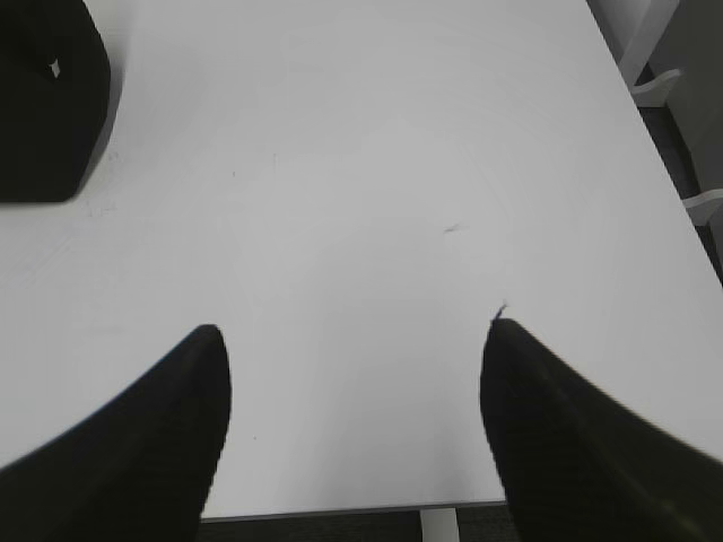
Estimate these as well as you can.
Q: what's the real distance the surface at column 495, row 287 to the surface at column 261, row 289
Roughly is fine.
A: Roughly 154mm in a straight line.
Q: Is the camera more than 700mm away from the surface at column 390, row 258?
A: no
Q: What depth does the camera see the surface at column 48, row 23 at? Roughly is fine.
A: 359mm.
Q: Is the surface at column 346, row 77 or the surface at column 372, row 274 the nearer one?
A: The surface at column 372, row 274 is closer to the camera.
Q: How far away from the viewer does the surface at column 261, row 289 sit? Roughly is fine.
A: Depth: 363mm.
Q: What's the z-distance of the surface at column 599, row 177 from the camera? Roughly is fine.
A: I'd estimate 420mm.
